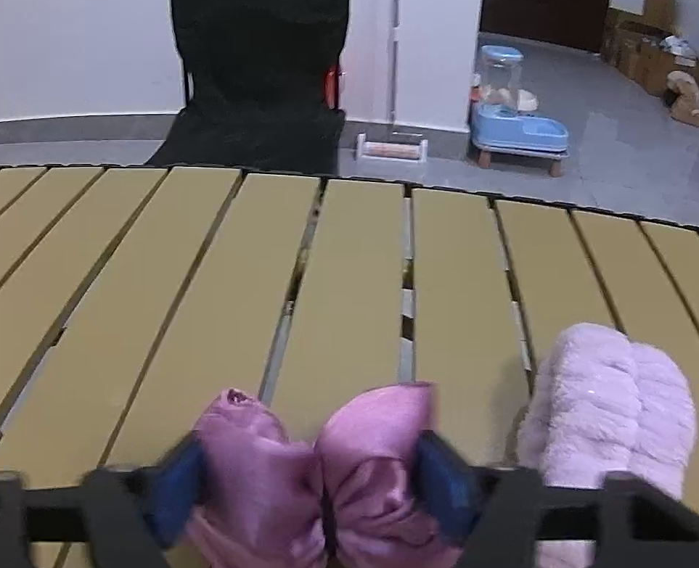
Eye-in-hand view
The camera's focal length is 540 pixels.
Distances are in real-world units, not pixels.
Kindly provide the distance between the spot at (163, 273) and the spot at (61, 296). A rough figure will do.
6 cm
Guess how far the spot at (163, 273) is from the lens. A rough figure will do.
29 cm
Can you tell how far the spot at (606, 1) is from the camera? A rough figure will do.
313 cm
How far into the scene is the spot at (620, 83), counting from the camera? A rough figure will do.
283 cm
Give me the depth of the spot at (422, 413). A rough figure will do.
14 cm
